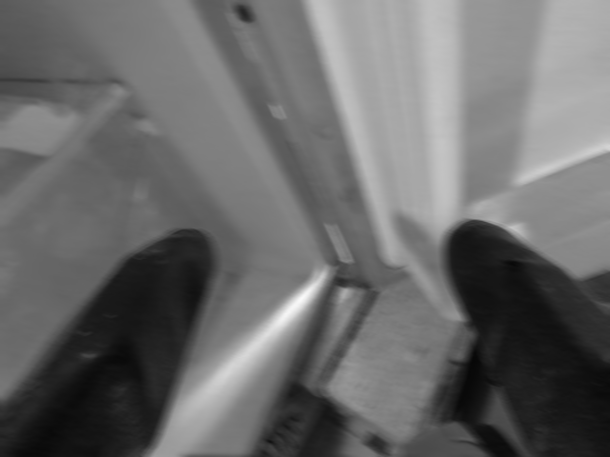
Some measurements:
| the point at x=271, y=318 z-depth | 365 millimeters |
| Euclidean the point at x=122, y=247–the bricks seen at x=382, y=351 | 248 millimeters |
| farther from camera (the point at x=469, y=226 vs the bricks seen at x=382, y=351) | the bricks seen at x=382, y=351 |
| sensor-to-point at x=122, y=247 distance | 304 millimeters |
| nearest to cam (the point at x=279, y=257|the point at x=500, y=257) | the point at x=500, y=257 |
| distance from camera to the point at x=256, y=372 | 338 millimeters |
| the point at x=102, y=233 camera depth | 286 millimeters |
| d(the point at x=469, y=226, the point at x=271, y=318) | 293 millimeters |
